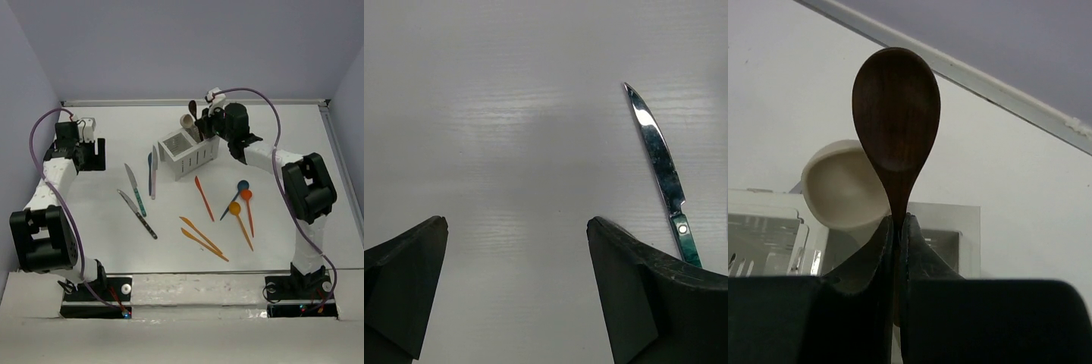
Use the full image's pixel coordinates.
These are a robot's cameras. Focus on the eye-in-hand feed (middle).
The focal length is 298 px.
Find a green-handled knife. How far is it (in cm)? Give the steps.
Pixel: (660, 163)
Endpoints: (655, 177), (676, 171)
Size in pixels = √((676 - 655)² + (177 - 171)²) = 22 px
Physical size ≈ 1.8 cm
Depth = focal length × physical size / size in pixels = 298 × 1.8 / 22 = 24.4 cm
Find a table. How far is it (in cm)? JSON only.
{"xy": [473, 113], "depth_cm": 24.5}
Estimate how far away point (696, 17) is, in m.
0.227
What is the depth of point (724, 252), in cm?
26.4
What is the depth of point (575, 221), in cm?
26.1
